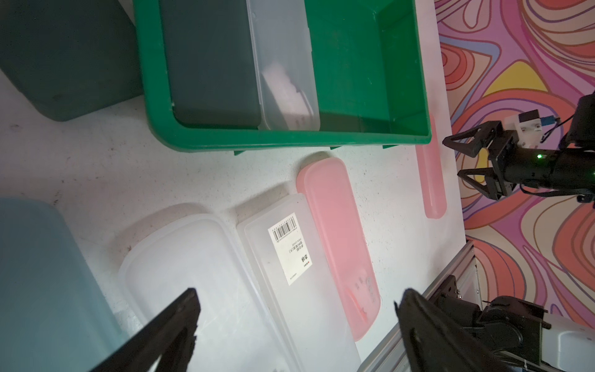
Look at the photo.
<question>How should I move, left or right, to get my gripper in line with the pink pencil case at 323,182?</question>
<answer>Right.</answer>
<question>Quick check: the barcode label at 288,225 or the green storage box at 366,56, which is closer to the claw?</question>
<answer>The barcode label.</answer>
<question>By how much should the gripper move forward to bring its tips level with the pink pencil case at 323,182?</question>
<answer>About 154 millimeters.</answer>
